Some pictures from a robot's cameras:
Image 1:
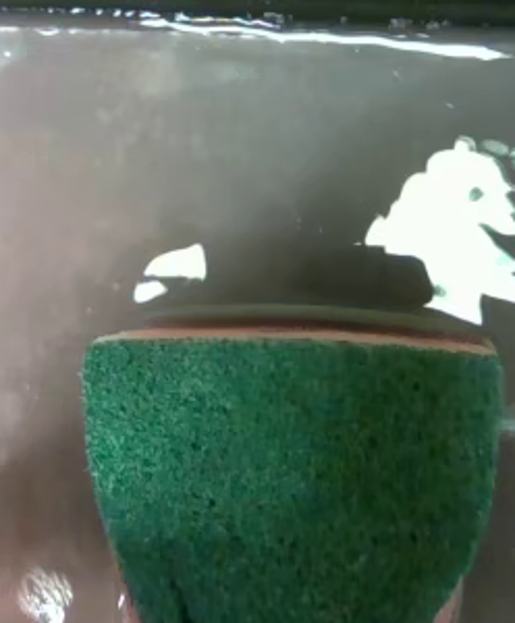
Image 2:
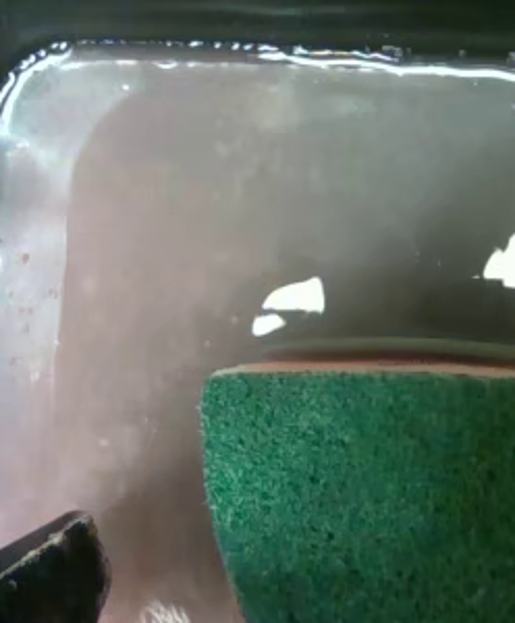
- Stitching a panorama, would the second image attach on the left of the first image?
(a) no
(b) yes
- b
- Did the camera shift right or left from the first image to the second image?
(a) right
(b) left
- b
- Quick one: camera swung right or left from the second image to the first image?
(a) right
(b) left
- a
